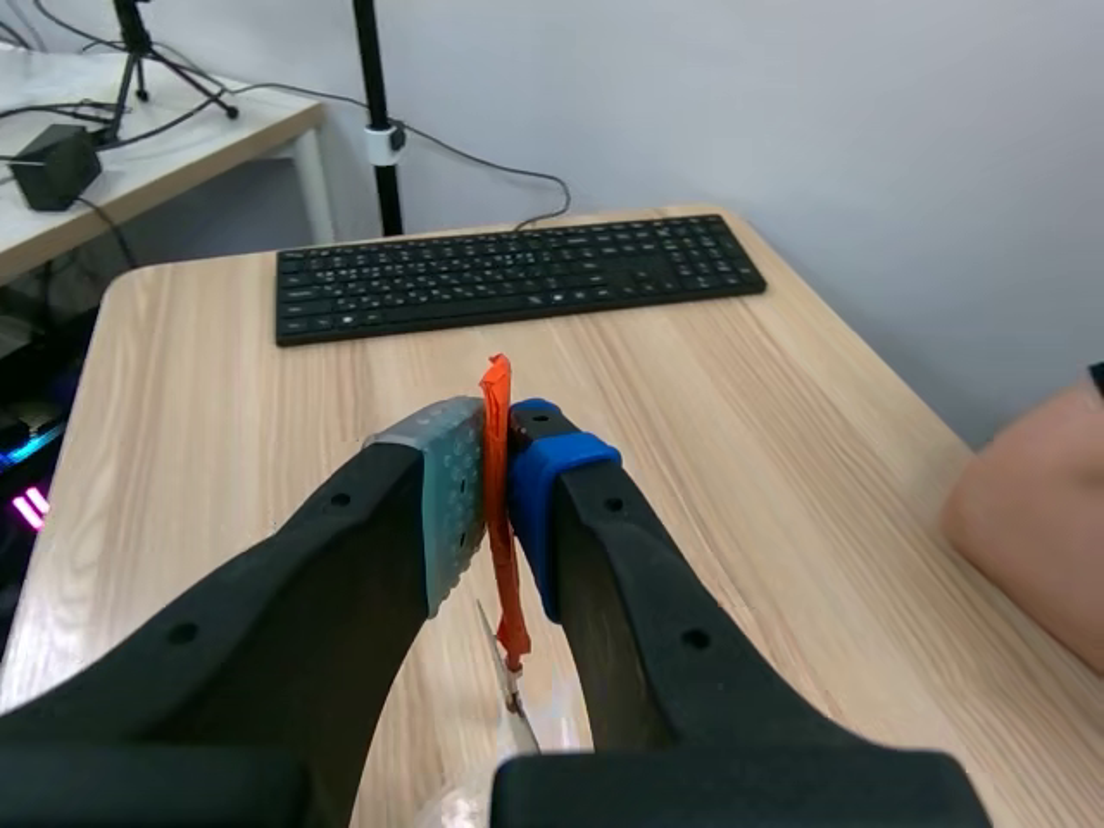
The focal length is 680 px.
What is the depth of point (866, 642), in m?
0.370
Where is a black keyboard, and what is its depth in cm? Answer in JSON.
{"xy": [376, 288], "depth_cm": 55.4}
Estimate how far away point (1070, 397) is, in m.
0.369
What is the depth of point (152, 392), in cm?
47.6
